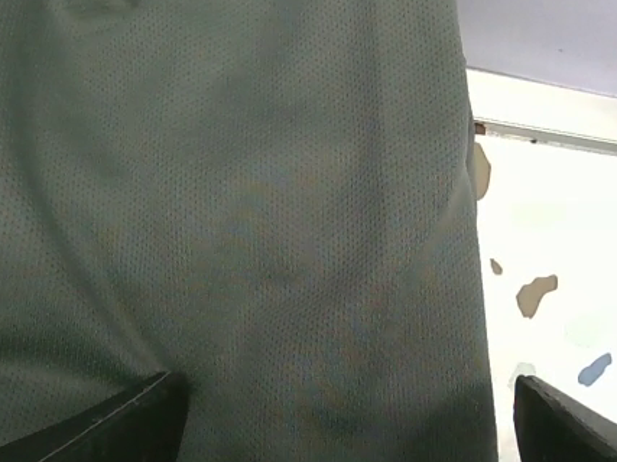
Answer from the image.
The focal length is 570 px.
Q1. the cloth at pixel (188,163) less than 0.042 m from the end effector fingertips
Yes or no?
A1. no

